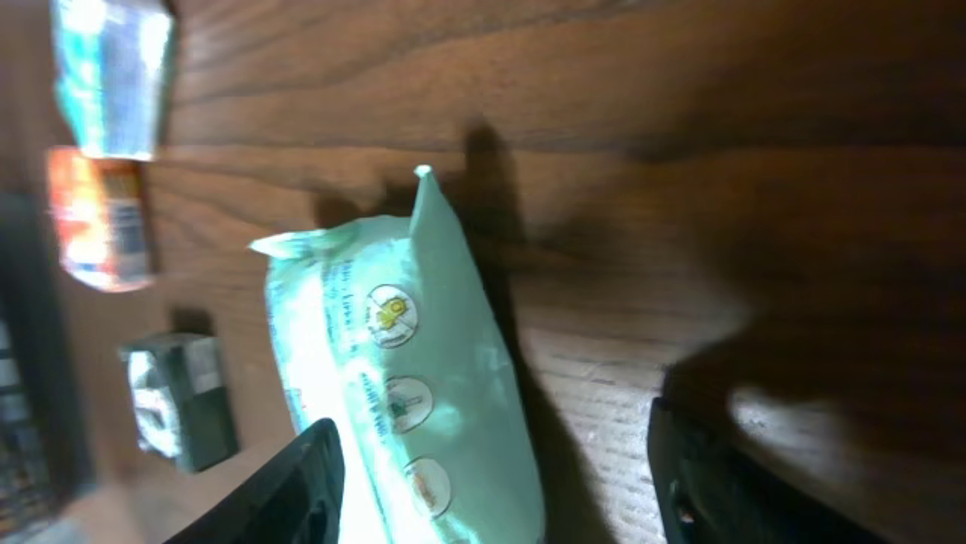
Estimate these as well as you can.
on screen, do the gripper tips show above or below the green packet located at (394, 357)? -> below
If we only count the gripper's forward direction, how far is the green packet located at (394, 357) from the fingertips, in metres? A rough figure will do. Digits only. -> 0.01
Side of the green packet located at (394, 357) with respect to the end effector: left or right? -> left
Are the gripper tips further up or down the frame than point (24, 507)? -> up
